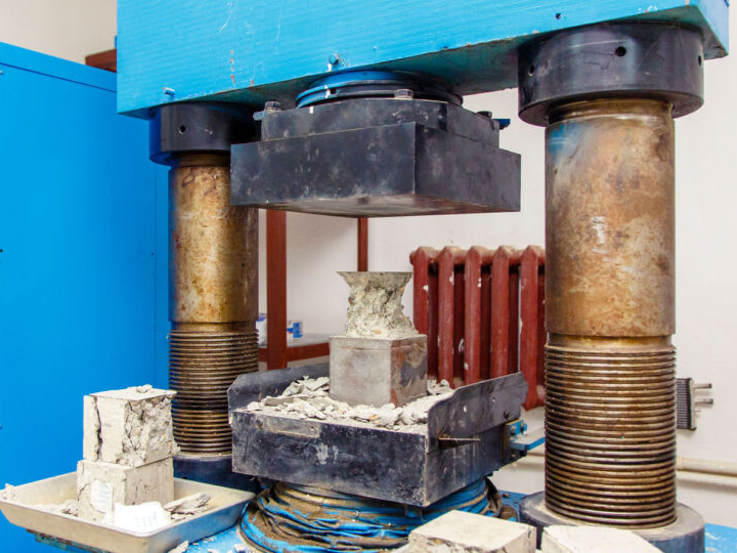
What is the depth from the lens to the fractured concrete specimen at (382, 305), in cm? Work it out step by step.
Edge pixels: (342, 333), (418, 333)
Real span across the view: about 14.4 cm
Apparent span = 418 - 342 = 76 px
Focal length: about 750 px
Distance = focal length * real span / apparent span = 750 * 14.4 / 76 = 142.1 cm
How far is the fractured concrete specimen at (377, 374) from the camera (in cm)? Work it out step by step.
Edge pixels: (328, 370), (427, 370)
Real span across the view: about 18.6 cm
Apparent span = 427 - 328 = 99 px
Distance = focal length * real span / apparent span = 750 * 18.6 / 99 = 140.9 cm
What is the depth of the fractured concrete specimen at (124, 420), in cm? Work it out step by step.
Edge pixels: (82, 426), (173, 426)
Real span across the view: about 17.2 cm
Apparent span = 173 - 82 = 91 px
Distance = focal length * real span / apparent span = 750 * 17.2 / 91 = 141.8 cm
